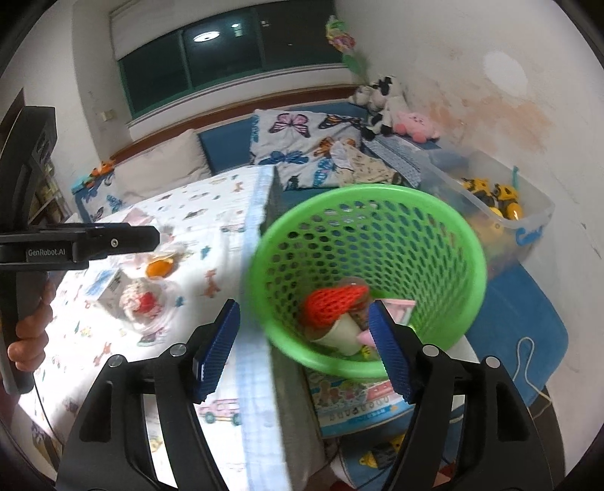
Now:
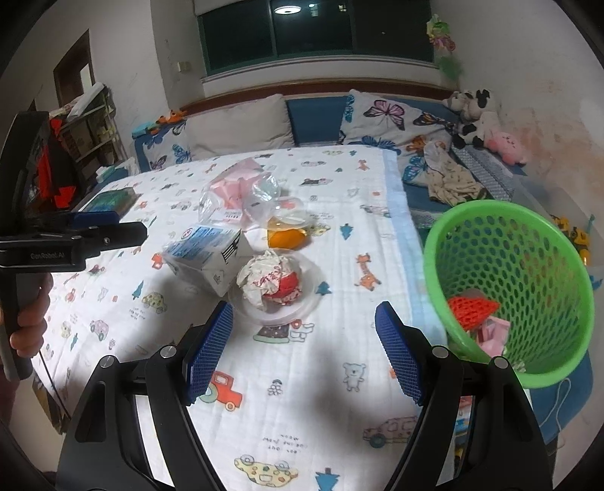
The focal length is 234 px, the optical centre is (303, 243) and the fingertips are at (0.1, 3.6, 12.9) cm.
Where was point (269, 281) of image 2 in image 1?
[133, 301]
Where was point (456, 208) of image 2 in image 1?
[297, 207]
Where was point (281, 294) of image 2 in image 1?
[143, 309]
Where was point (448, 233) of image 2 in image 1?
[291, 233]
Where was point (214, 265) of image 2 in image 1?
[105, 296]
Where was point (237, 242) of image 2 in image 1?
[119, 277]
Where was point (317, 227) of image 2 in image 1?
[185, 253]
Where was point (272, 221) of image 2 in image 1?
[150, 256]
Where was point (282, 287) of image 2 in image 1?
[142, 304]
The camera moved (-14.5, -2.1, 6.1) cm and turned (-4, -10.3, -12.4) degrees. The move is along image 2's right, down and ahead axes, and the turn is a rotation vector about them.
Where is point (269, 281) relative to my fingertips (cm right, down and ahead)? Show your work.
Match in image 1: (133, 301)
Lens distortion: too large to triangulate
Depth by eye: about 20.1 cm
Right of the camera = (x - centre x) * depth / focal length = (269 - 303) * 20.1 / 234 = -2.9 cm
Down from the camera = (y - centre y) * depth / focal length = (281 - 243) * 20.1 / 234 = 3.3 cm
From the fingertips = (right, down, depth) - fingertips = (-2.9, 3.3, 20.1) - (0.1, 3.6, 12.9) = (-3.0, -0.3, 7.2) cm
Between the fingers? no
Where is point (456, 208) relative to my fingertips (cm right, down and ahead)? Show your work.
Match in image 1: (297, 207)
Lens distortion: too large to triangulate
Depth by eye: about 26.6 cm
Right of the camera: about 20.9 cm
Down from the camera: about -4.8 cm
From the fingertips = (right, down, depth) - fingertips = (20.9, -4.8, 26.6) - (0.1, 3.6, 12.9) = (20.8, -8.4, 13.7) cm
Between the fingers? no
